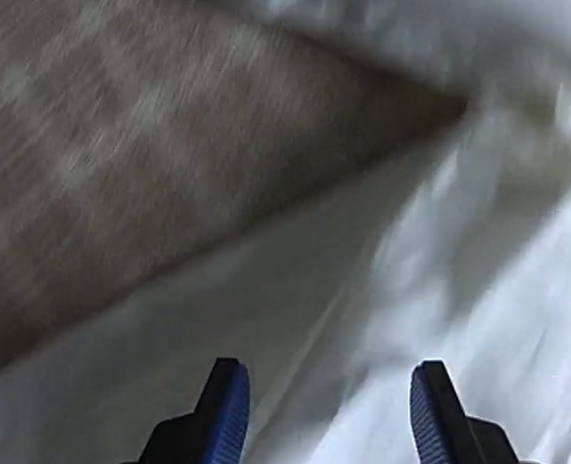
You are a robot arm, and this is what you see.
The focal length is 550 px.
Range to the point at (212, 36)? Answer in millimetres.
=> About 149 mm.
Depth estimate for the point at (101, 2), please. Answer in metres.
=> Looks like 0.151 m.
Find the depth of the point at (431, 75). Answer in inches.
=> Close to 5.7 in.
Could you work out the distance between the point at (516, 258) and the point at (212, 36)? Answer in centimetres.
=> About 10.3 cm, straight-line.
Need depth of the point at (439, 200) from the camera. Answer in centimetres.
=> Somewhere near 13.8 cm.
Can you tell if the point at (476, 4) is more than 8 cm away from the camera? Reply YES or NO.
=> YES
